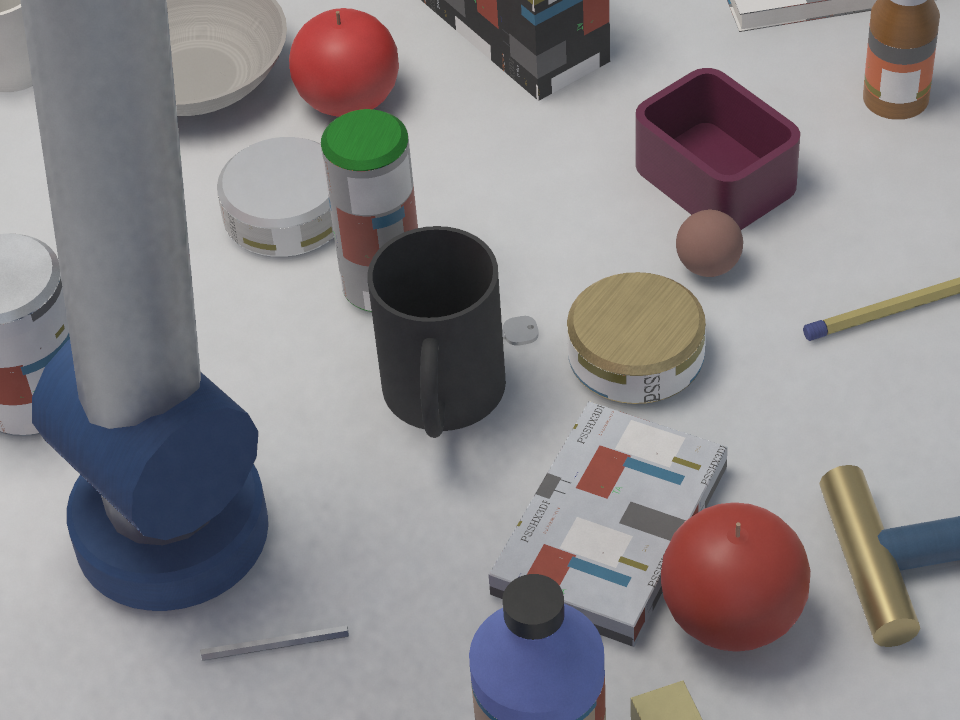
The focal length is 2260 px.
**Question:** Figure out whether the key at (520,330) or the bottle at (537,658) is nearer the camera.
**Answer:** The bottle sits closer.

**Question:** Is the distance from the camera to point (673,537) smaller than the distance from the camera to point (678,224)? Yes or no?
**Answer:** Yes

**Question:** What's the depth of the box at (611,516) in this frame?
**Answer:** It's 4.3 ft away.

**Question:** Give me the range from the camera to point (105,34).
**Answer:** Approximately 3.4 ft.

